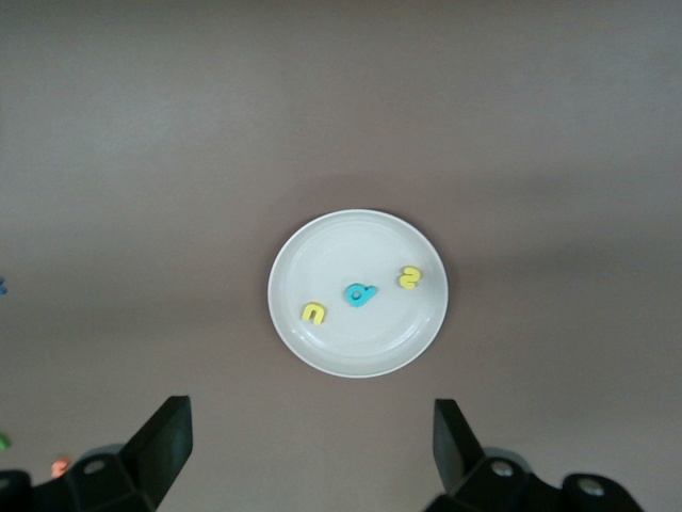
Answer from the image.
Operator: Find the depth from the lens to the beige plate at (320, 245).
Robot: It's roughly 46.4 cm from the lens.
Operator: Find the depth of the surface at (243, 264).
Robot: It's roughly 47.8 cm from the lens.
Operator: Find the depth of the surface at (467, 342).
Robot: It's roughly 49.3 cm from the lens.
